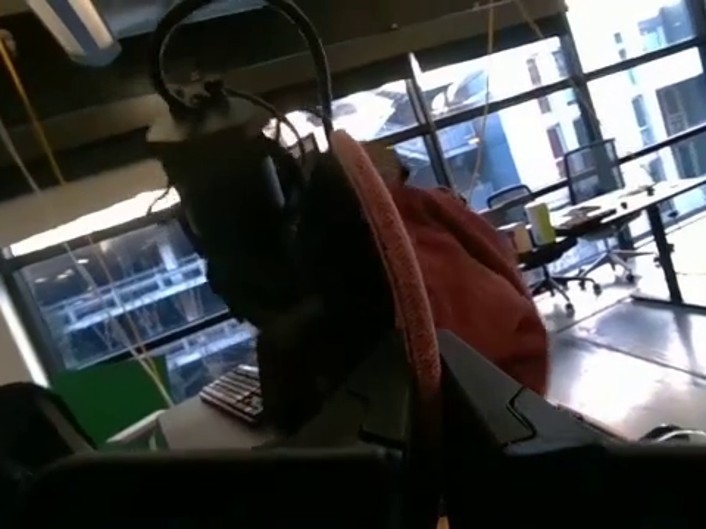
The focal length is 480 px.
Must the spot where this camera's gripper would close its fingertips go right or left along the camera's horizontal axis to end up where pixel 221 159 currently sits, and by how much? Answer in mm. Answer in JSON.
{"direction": "left", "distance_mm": 86}

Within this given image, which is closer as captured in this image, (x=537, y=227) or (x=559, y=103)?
(x=537, y=227)

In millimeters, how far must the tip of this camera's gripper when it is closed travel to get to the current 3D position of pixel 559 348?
3307

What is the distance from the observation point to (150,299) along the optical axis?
138.77 inches

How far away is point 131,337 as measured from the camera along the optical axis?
11.547ft

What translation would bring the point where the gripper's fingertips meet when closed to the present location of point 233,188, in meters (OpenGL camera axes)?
(-0.082, 0.061, -0.159)

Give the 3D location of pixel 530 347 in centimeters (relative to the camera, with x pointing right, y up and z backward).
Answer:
(8.7, -4.1, -22.8)

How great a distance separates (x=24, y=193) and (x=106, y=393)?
146.4cm

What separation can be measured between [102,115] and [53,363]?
1.751 metres

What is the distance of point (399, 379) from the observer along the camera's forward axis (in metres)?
0.077

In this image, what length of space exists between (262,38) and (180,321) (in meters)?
2.108

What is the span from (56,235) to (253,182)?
3693 mm

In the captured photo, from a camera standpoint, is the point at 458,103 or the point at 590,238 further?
the point at 458,103

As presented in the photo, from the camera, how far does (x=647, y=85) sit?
414.4 centimetres

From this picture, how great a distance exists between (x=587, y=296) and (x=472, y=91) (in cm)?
190.1

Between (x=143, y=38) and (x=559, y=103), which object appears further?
(x=559, y=103)

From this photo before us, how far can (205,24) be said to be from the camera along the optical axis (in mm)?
3302

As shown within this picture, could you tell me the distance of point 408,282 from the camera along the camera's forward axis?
0.282 feet

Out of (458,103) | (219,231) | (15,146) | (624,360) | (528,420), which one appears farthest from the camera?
(458,103)

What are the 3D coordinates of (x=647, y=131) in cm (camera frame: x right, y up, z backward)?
(269.5, 121.7, -418.2)

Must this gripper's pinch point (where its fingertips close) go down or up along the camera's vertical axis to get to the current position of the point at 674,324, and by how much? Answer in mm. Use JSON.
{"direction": "down", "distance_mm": 347}

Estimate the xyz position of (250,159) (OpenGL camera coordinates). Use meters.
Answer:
(-0.056, 0.058, -0.265)

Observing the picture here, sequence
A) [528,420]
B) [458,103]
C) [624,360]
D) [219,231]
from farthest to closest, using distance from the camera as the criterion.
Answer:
1. [458,103]
2. [624,360]
3. [219,231]
4. [528,420]

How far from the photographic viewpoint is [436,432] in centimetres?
8.2

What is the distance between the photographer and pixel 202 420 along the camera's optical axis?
4.344ft

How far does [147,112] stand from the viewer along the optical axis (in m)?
3.344

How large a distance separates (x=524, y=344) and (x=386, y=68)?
3.808 meters
